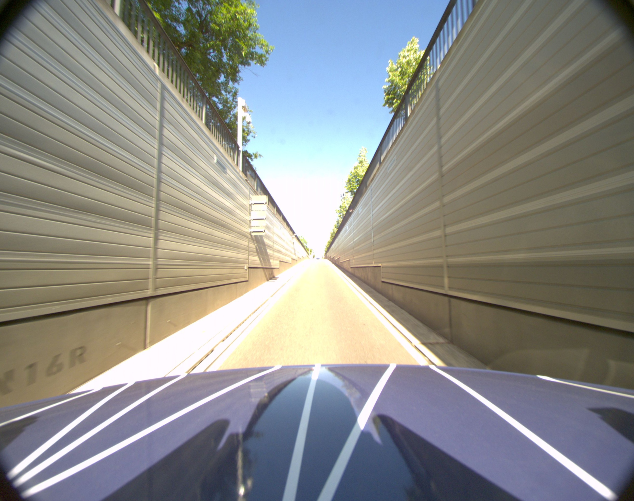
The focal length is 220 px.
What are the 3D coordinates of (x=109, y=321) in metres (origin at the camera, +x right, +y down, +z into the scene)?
(-2.77, 0.90, 2.95)

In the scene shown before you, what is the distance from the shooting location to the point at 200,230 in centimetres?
525

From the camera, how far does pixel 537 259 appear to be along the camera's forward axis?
83.0 inches

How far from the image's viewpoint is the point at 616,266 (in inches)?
61.1

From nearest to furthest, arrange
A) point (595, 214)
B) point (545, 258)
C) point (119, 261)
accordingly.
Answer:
1. point (595, 214)
2. point (545, 258)
3. point (119, 261)

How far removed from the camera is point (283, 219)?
61.6ft

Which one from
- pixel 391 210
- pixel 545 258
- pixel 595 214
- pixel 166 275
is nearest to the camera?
pixel 595 214

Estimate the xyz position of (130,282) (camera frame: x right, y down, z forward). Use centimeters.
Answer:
(-278, 43, 331)

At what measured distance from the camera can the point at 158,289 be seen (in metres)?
3.86

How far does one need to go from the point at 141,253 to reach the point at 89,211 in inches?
37.6

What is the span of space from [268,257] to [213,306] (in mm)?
6311

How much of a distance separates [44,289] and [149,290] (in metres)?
1.41

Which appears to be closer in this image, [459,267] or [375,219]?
[459,267]

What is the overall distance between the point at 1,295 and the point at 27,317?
291 millimetres

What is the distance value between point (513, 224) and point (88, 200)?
487 cm

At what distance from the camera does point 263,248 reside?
1107 centimetres

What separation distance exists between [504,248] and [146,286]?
197 inches

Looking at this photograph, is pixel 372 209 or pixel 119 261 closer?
pixel 119 261

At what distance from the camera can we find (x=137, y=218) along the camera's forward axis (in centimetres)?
343

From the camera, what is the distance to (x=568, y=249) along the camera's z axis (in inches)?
73.4

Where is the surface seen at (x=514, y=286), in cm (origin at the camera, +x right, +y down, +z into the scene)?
(205, 34, 232)

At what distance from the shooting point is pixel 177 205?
438 cm

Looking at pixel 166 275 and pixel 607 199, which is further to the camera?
pixel 166 275
